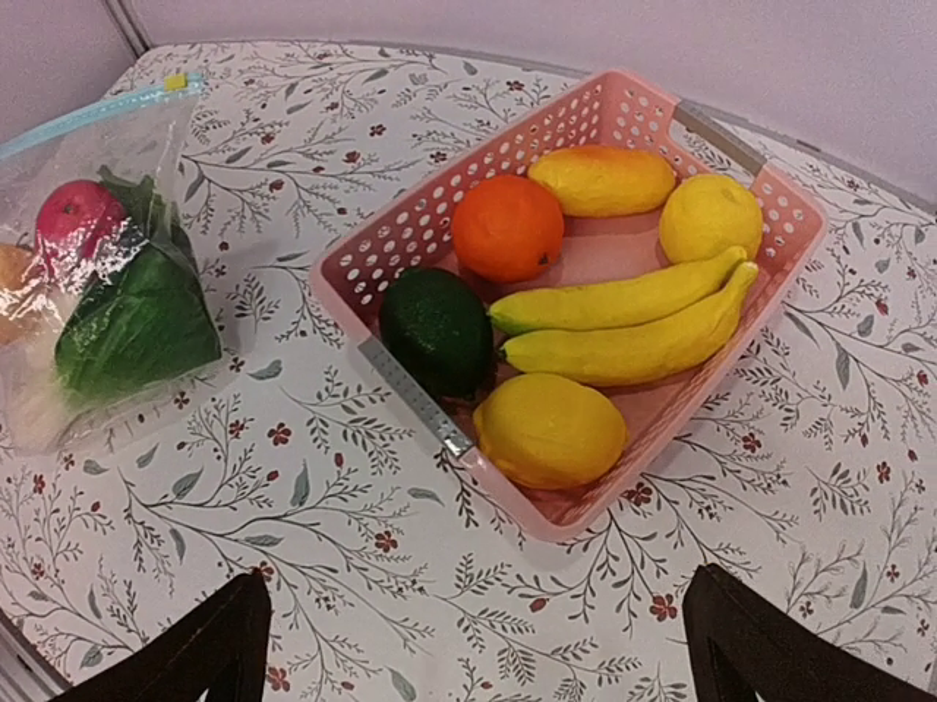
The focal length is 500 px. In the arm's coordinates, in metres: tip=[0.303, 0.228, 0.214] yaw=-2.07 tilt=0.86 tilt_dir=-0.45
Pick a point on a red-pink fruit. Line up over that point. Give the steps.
Red-pink fruit: at (79, 215)
Where the gripper would land: (496, 574)
Offset right in the image ≈ -0.249 m
Offset up in the image ≈ 0.189 m
Image right, in the arm's axes = (cos(yaw), sin(yaw)) = (cos(-2.07), sin(-2.07)) = (-0.479, -0.878)
Image up, in the arm's axes = (-sin(yaw), cos(yaw)) = (0.878, -0.479)
Move = offset right · image right + offset up · image up = -0.249 · (-0.479, -0.878) + 0.189 · (0.878, -0.479) = (0.285, 0.128) m
Goal = tip + move = (0.303, 0.228) + (0.285, 0.128) = (0.588, 0.356) m
Length of the move = √(0.285² + 0.128²) = 0.312 m
Lined up to begin with (within 0.02 m)? 0.312 ≥ 0.02, so no
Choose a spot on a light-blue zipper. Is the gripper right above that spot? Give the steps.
Light-blue zipper: at (191, 84)
Where the gripper would land: (496, 574)
Offset right in the image ≈ -0.175 m
Offset up in the image ≈ 0.266 m
Image right, in the arm's axes = (cos(yaw), sin(yaw)) = (cos(-2.07), sin(-2.07)) = (-0.479, -0.878)
Image up, in the arm's axes = (-sin(yaw), cos(yaw)) = (0.878, -0.479)
Move = offset right · image right + offset up · image up = -0.175 · (-0.479, -0.878) + 0.266 · (0.878, -0.479) = (0.317, 0.026) m
Goal = tip + move = (0.303, 0.228) + (0.317, 0.026) = (0.620, 0.254) m
Length of the move = √(0.317² + 0.026²) = 0.318 m
Lined up (within 0.02 m)? 0.318 ≥ 0.02, so no
